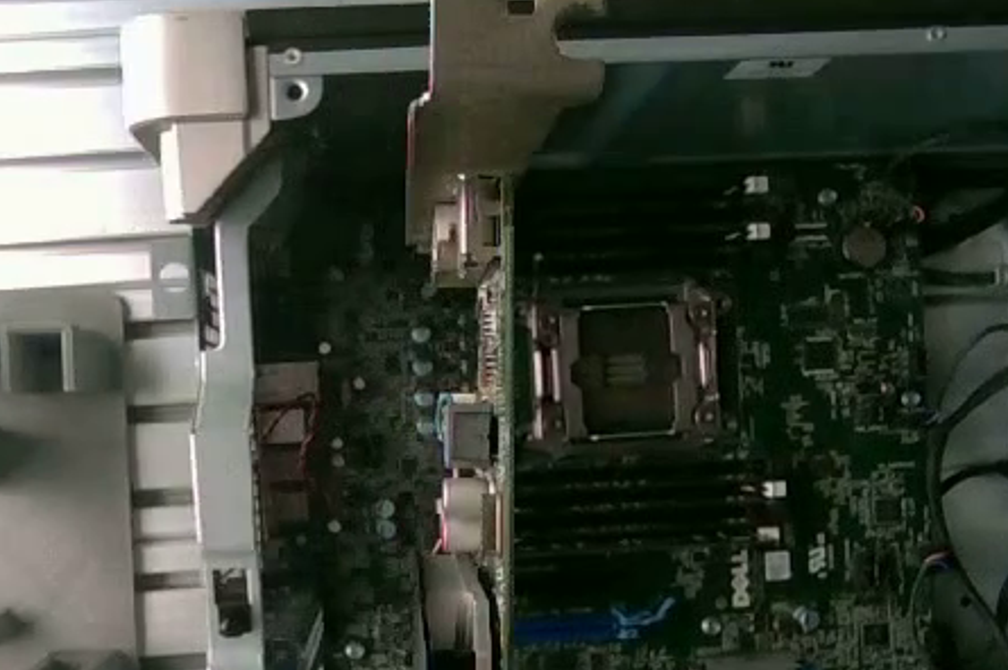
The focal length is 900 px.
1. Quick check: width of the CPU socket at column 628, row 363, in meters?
0.08 m.
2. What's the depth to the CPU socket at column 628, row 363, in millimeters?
404 mm.
